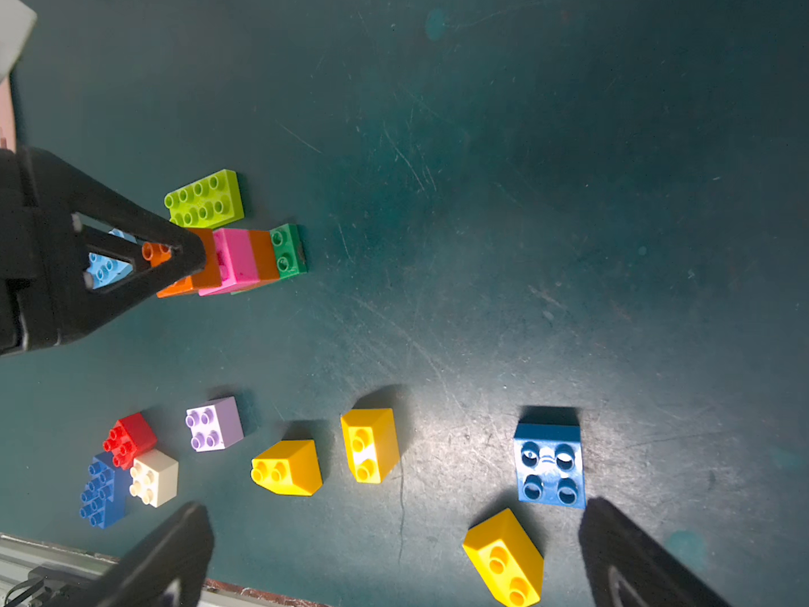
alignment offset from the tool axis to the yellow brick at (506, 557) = Right: 6.0 centimeters, then down: 10.5 centimeters.
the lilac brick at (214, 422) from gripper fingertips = 23.2 centimeters.
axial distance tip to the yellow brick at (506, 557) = 6.0 centimeters.
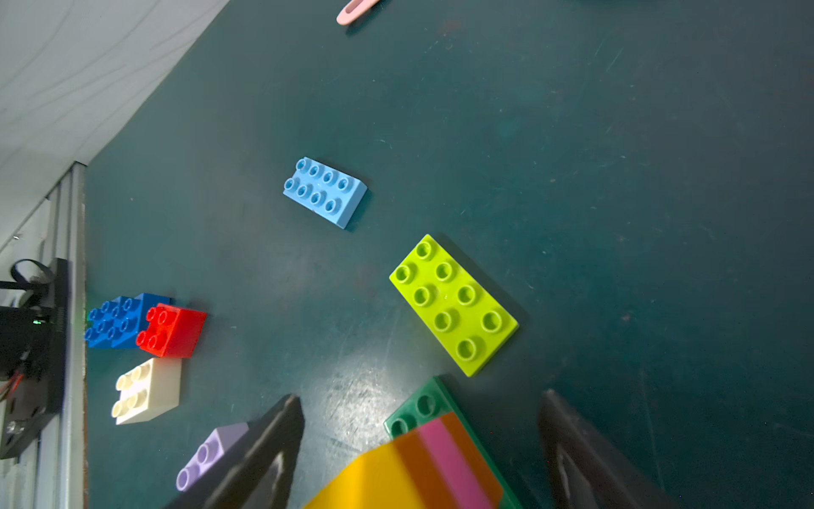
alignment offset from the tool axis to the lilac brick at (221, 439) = Left: 10.7 centimeters, then down: 7.1 centimeters.
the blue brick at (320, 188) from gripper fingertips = 15.9 centimeters.
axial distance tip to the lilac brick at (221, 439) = 3.5 centimeters.
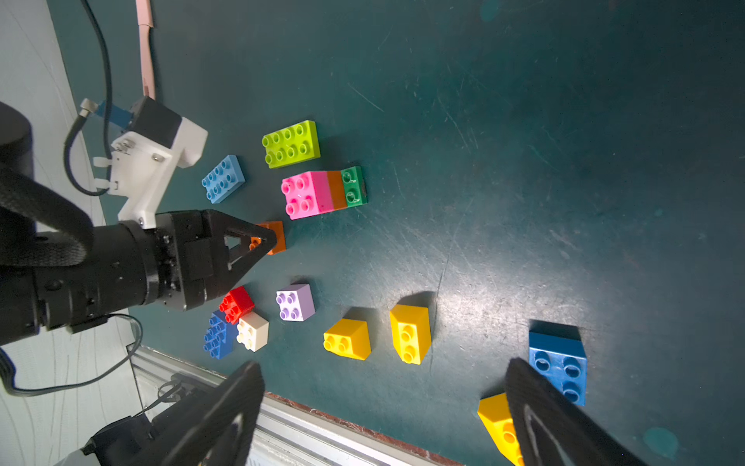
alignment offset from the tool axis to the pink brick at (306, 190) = Left: 5.7 centimeters, then up: 2.2 centimeters.
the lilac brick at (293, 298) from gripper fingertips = 20.0 centimeters.
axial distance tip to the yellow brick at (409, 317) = 9.9 centimeters.
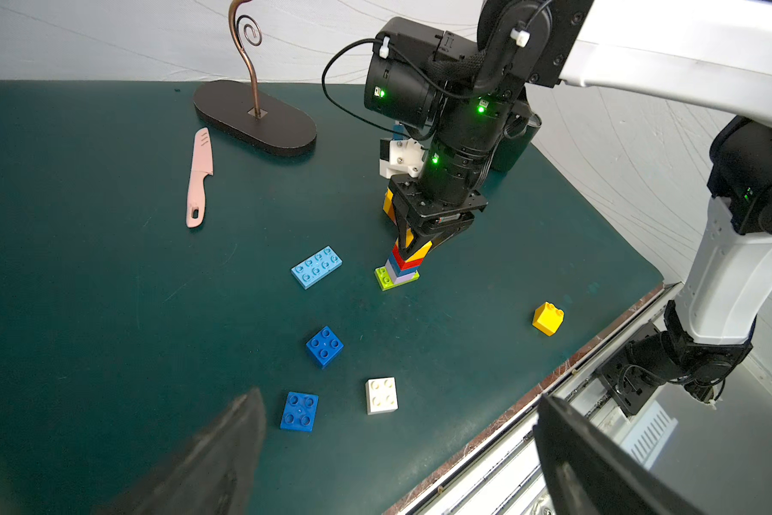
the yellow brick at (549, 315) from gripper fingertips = 42.5 centimeters.
